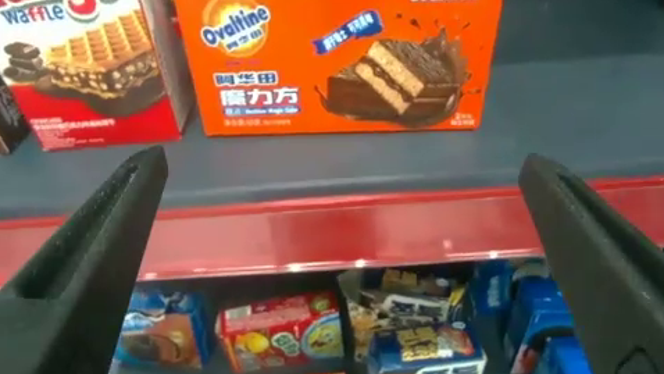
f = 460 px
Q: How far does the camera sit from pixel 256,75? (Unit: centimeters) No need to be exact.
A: Approximately 25 centimeters.
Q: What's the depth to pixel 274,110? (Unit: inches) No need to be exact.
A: Approximately 10 inches.
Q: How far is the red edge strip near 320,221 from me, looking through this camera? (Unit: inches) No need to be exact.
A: About 9 inches from the camera.
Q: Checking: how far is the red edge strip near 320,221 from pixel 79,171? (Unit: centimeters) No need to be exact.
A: Looks like 14 centimeters.
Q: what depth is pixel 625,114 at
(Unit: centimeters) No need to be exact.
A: It's about 29 centimeters away.
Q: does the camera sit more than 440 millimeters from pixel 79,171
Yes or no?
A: No.
